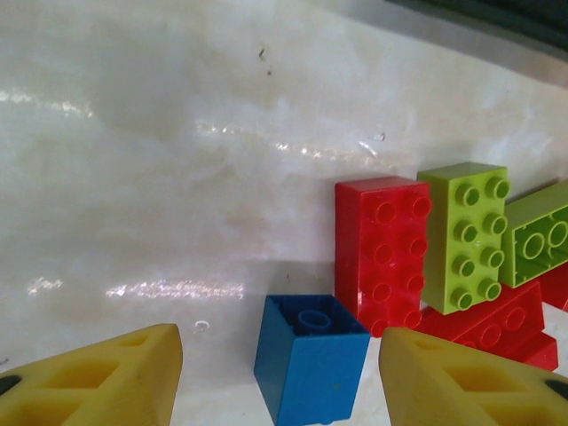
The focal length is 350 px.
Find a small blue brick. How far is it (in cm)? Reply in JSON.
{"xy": [311, 359], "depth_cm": 12.2}
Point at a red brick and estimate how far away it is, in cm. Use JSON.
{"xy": [382, 253], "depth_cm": 13.6}
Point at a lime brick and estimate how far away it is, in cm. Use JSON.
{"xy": [466, 235], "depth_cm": 14.8}
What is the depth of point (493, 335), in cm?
16.9
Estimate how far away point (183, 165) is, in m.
0.12
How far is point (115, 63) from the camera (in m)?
0.11
